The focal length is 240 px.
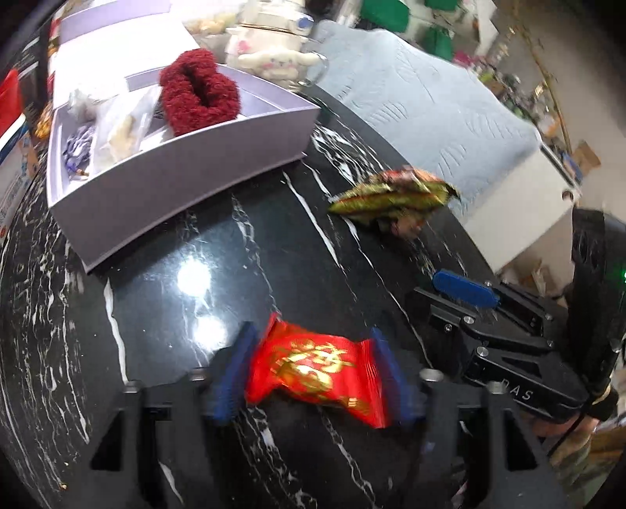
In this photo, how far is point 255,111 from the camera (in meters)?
0.229

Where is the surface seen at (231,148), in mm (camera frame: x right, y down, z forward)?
(-57, -82, 149)

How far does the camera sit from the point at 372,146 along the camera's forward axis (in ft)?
0.992

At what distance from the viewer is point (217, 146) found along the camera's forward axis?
13.7 centimetres

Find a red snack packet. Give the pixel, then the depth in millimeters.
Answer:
(317, 368), 93 millimeters

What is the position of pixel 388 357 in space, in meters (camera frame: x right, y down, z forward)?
(0.030, 0.036, 0.085)

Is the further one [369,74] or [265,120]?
[369,74]

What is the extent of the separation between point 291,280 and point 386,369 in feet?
0.283

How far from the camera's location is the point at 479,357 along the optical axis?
87 millimetres

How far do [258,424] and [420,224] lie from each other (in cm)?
17.1

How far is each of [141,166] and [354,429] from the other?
0.189m

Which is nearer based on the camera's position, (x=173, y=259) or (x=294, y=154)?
(x=173, y=259)

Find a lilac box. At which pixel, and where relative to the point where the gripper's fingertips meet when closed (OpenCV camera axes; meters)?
(188,172), offset (-0.080, -0.095, 0.003)

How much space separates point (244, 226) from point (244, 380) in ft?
0.357

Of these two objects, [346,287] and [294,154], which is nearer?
[346,287]

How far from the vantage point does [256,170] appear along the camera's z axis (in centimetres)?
19.0

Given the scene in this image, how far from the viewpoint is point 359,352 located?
0.339 feet

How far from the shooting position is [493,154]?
0.300m

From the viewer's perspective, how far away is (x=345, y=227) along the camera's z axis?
0.630 feet
